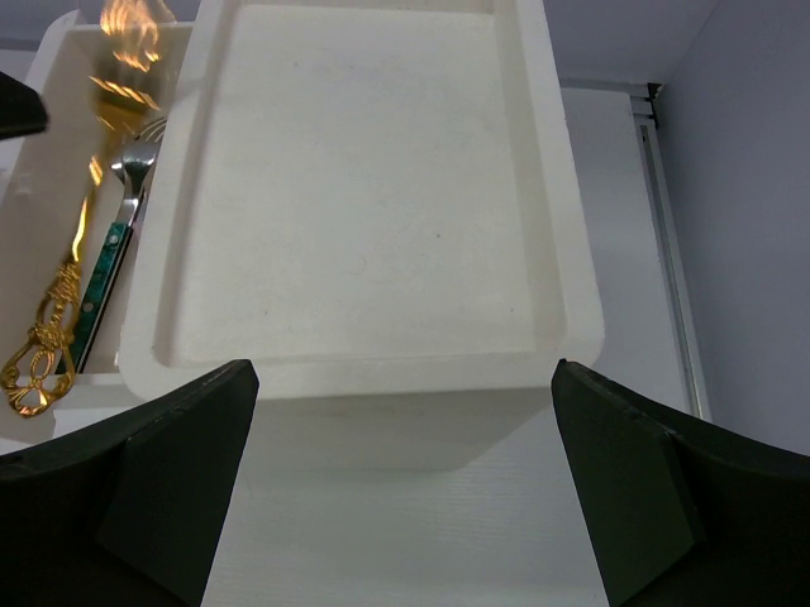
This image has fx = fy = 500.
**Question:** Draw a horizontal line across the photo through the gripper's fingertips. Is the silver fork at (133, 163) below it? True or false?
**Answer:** False.

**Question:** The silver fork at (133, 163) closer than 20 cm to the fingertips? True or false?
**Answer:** False.

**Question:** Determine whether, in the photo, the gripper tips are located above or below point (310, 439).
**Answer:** Above.

